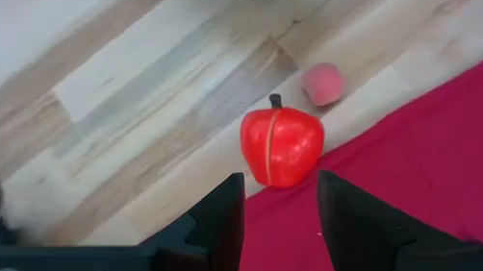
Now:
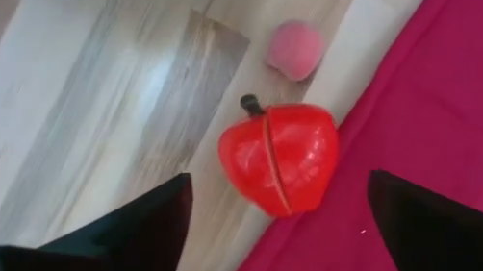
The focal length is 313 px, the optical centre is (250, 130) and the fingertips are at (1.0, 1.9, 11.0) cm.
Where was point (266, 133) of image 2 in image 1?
[275, 120]
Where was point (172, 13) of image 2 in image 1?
[256, 33]
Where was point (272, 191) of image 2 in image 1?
[263, 162]
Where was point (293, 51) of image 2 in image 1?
[322, 84]
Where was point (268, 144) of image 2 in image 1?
[274, 128]
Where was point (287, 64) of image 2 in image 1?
[314, 91]
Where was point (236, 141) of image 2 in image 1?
[256, 118]
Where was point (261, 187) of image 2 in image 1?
[257, 156]
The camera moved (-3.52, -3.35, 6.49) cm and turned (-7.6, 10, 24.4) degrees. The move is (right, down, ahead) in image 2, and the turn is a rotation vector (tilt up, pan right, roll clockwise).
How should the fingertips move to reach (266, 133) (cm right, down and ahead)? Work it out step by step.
In image 1: (275, 120)
Lens distortion: small
Corrected for the turn = (275, 120) rotated by (7.6, -10, -24.4) degrees = (206, 81)
Disparity in x = 206 - 266 = -60 px
Pixels from centre = 206 - 250 = -44 px
Depth = (focal length · move right - pixels from centre · move ahead) / disparity = (313 · (-3.52) - (-44) · 6.49) / (-60) = (-1101.76 - (-285.56)) / (-60) = -816.2 / (-60) = 13.6 cm
Right of the camera = (x - centre x) · depth / focal length = (266 - 250) · 13.6 / 313 = 0.7 cm
Down from the camera = (y - centre y) · depth / focal length = (133 - 130) · 13.6 / 313 = 0.1 cm
Offset = (right, down, depth) - fingertips = (0.7, 0.1, 13.6) - (1.0, 1.9, 11.0) = (-0.3, -1.8, 2.6) cm
Between the fingers? no
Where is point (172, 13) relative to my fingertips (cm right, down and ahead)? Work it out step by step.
In image 1: (256, 33)
Lens distortion: small
Corrected for the turn = (256, 33) rotated by (7.6, -10, -24.4) degrees = (148, 2)
Disparity in x = 148 - 172 = -24 px
Pixels from centre = 148 - 250 = -102 px
Depth = (focal length · move right - pixels from centre · move ahead) / disparity = (313 · (-3.52) - (-102) · 6.49) / (-24) = (-1101.76 - (-661.98)) / (-24) = -439.78 / (-24) = 18.3 cm
Right of the camera = (x - centre x) · depth / focal length = (172 - 250) · 18.3 / 313 = -4.6 cm
Down from the camera = (y - centre y) · depth / focal length = (13 - 130) · 18.3 / 313 = -6.8 cm
Offset = (right, down, depth) - fingertips = (-4.6, -6.8, 18.3) - (1.0, 1.9, 11.0) = (-5.6, -8.7, 7.3) cm
Between the fingers? no
